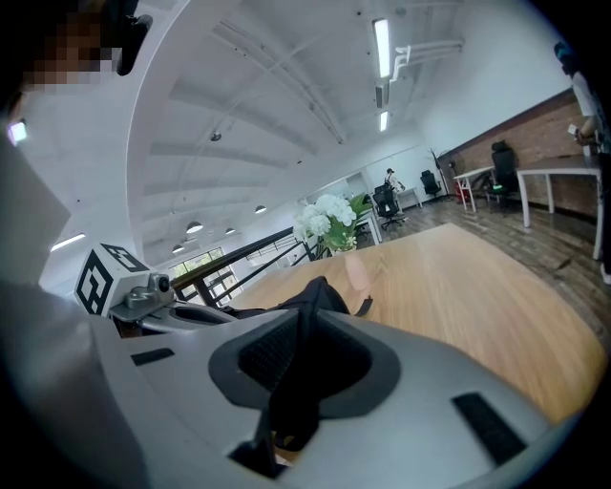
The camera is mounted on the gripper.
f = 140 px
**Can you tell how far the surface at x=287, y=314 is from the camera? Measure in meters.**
The distance from the camera to the surface at x=287, y=314 is 0.098 metres.

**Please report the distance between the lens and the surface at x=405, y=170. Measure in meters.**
The distance from the camera to the surface at x=405, y=170 comes out to 4.096 metres.

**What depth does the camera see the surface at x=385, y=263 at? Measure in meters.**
The surface at x=385, y=263 appears at a camera distance of 0.484 metres.

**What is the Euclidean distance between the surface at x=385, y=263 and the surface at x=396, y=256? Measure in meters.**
Taking depth into account, the surface at x=385, y=263 and the surface at x=396, y=256 are 0.059 metres apart.

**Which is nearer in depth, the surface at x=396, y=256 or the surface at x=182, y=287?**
Between the surface at x=396, y=256 and the surface at x=182, y=287, the one more in the foreground is the surface at x=396, y=256.

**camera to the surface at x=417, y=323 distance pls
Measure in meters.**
In this image, the depth of the surface at x=417, y=323 is roughly 0.208 metres.

